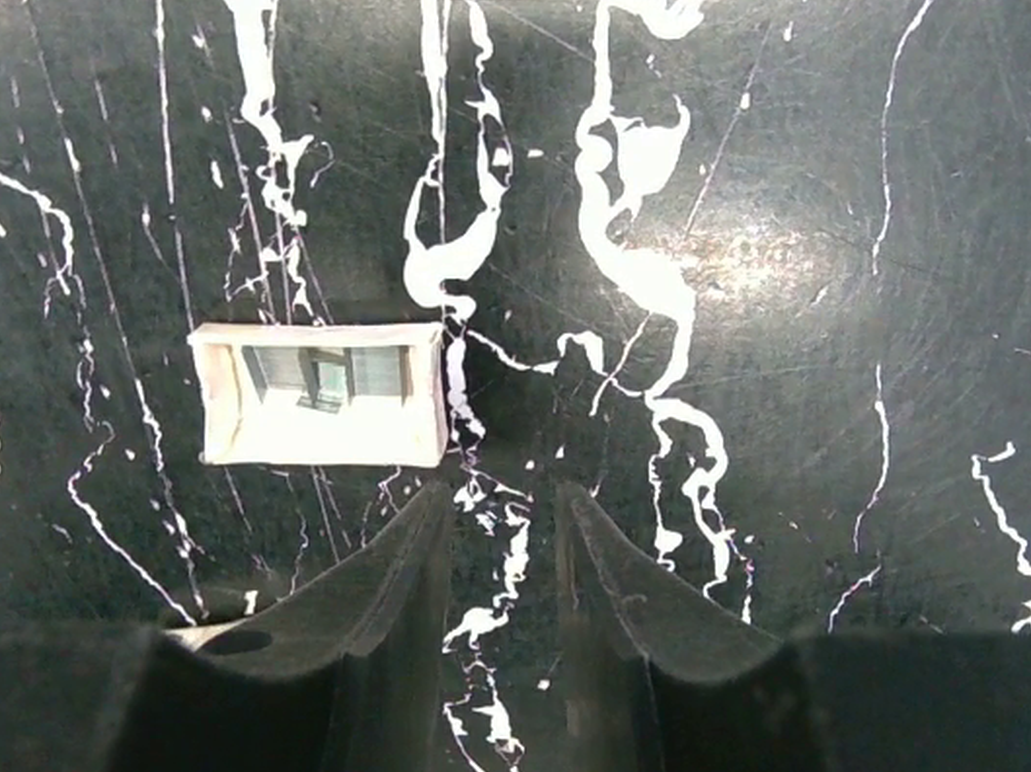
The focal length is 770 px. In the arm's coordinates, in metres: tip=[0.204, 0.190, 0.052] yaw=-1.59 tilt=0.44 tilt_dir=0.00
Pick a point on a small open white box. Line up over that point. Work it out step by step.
Small open white box: pixel (322, 392)
Going straight down, the gripper lands at: (504, 417)
Error right in the image ≈ -0.042 m
Error up in the image ≈ 0.009 m
Image right, in the arm's axes = (cos(yaw), sin(yaw)) = (cos(-1.59), sin(-1.59)) = (-0.019, -1.000)
Image up, in the arm's axes = (-sin(yaw), cos(yaw)) = (1.000, -0.019)
Move = error right × image right + error up × image up = -0.042 × (-0.019, -1.000) + 0.009 × (1.000, -0.019) = (0.010, 0.042) m
Target = tip + move = (0.204, 0.190) + (0.010, 0.042) = (0.214, 0.232) m
Length of the move = √(0.010² + 0.042²) = 0.043 m
Lined up before moving (within 0.02 m)? 0.043 ≥ 0.02, so no
